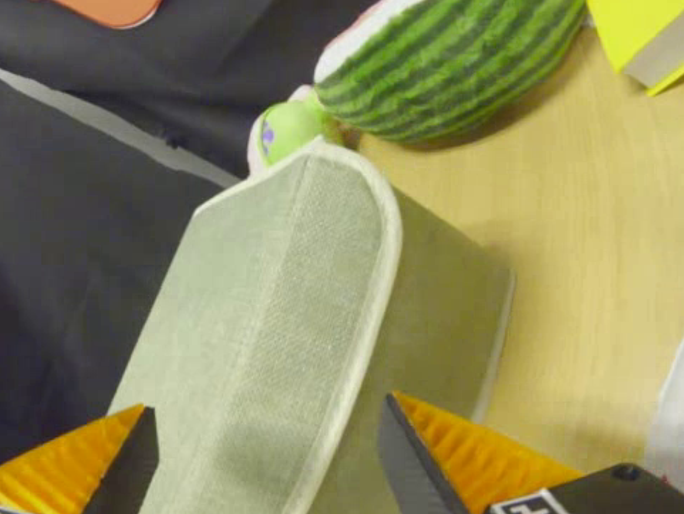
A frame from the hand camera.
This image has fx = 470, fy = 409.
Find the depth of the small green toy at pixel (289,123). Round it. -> Roughly 53 cm from the viewpoint.
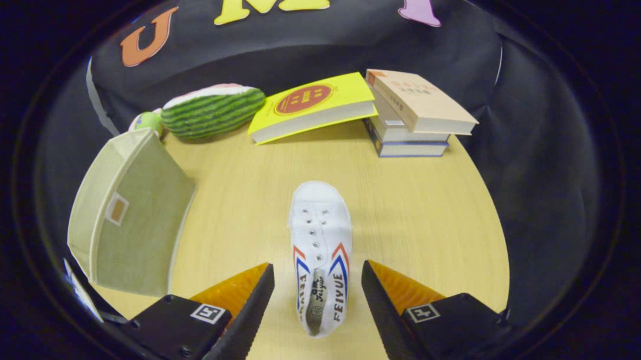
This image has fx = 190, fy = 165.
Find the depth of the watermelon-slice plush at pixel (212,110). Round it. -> Roughly 35 cm from the viewpoint.
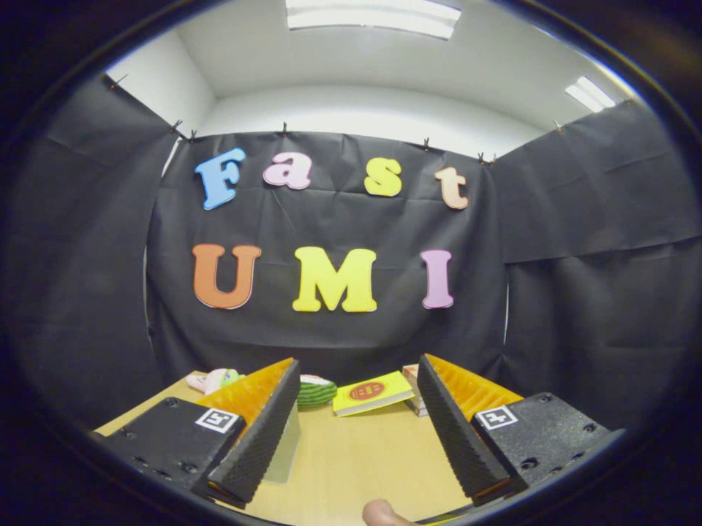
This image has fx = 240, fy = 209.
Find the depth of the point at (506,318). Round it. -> Roughly 89 cm from the viewpoint.
